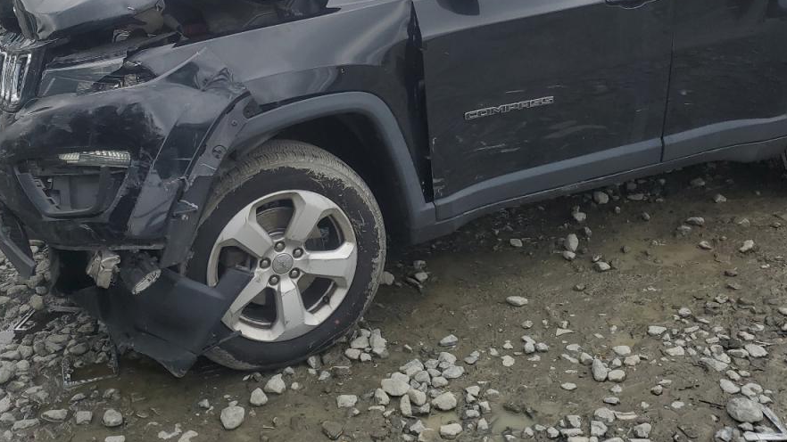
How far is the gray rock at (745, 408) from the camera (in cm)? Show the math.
Endpoints: (725, 408), (763, 408)
Actual size ≈ 12.4 cm
Size in pixels = 763 - 725 = 38 px
Focal length ≈ 890 px
Distance = focal length * actual size / size in pixels = 890 * 12.4 / 38 = 290.4 cm
